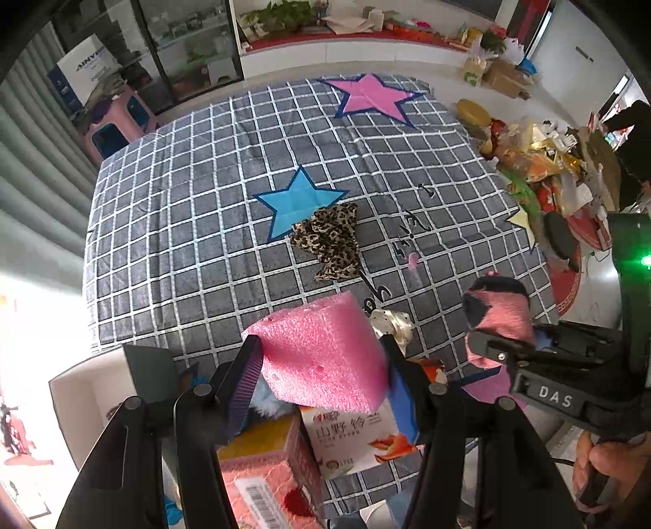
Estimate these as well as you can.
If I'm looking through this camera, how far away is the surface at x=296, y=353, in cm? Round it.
10 cm

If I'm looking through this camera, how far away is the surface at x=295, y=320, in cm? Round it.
9 cm

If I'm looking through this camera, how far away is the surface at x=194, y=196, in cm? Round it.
34 cm

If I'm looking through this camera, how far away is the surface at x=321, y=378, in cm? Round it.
9 cm

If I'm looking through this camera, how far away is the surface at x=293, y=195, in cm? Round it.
35 cm

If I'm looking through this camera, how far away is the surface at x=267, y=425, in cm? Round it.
22 cm

